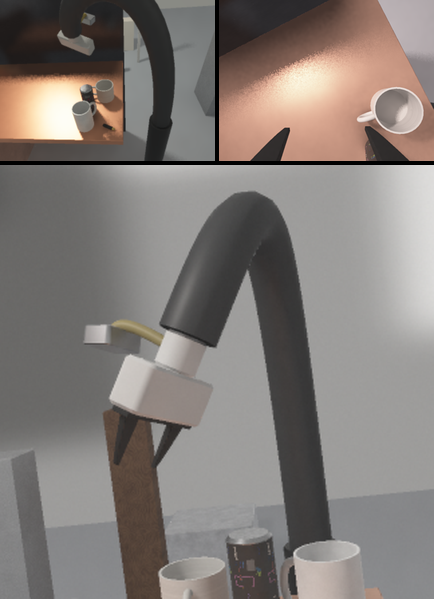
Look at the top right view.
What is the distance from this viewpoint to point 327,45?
378mm

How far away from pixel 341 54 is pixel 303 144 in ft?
0.84

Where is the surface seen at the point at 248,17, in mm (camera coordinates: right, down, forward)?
(-268, -220, 479)

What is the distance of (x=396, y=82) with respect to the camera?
32.9 centimetres

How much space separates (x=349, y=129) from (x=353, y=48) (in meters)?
0.21

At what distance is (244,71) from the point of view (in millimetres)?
433

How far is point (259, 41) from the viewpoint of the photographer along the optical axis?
1.414 feet

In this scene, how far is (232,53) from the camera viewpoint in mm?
451

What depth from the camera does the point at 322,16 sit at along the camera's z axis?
0.39m

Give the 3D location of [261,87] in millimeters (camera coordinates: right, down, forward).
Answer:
(-192, 20, 414)

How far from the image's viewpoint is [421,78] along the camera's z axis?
3.788ft

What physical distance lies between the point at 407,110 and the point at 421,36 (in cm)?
116.8

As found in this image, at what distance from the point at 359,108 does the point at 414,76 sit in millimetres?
149

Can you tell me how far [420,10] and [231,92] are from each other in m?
1.51

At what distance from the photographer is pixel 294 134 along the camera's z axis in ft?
1.24

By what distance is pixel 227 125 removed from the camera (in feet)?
1.41

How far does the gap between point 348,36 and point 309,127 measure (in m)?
0.26

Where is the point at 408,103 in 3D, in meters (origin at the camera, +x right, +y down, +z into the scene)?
(0.181, 0.050, 0.303)
